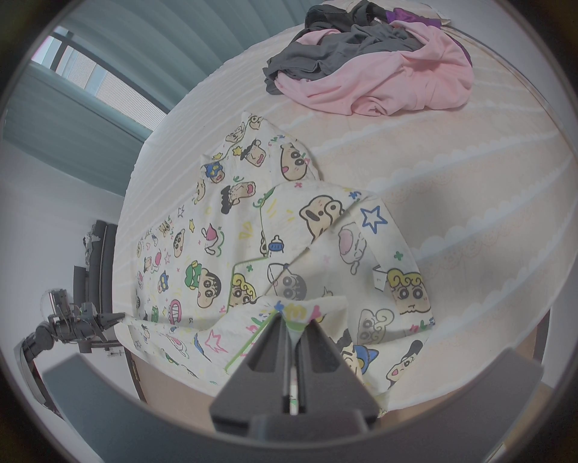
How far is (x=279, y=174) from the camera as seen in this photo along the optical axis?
0.172m

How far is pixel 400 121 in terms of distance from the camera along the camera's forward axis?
0.492ft

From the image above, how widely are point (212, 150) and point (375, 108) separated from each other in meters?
0.307

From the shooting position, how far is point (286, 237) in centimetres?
15.9

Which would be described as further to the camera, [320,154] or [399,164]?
[320,154]

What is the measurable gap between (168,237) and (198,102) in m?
0.613

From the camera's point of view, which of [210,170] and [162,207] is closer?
[210,170]

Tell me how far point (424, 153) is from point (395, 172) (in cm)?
4.8

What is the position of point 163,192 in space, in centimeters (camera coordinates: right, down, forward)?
(-35.7, -11.0, 36.4)

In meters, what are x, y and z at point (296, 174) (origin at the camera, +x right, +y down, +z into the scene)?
(0.010, -0.062, 0.166)

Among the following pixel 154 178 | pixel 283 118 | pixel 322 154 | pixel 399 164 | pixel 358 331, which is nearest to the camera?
pixel 358 331

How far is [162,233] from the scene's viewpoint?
299 millimetres

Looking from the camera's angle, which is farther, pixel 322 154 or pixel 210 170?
pixel 210 170

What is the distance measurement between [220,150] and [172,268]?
245mm

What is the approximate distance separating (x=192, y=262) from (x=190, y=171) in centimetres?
21.9

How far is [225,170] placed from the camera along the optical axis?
0.783 ft

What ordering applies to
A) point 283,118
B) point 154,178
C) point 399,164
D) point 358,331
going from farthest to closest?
point 154,178
point 283,118
point 399,164
point 358,331

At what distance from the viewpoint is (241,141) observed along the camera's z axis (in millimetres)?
238

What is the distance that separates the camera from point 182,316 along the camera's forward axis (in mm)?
212

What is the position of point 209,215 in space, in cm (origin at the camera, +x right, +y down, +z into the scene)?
(-12.0, -2.3, 22.2)

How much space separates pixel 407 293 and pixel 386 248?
4.4 cm

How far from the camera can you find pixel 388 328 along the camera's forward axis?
111mm

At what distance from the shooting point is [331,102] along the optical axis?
182mm
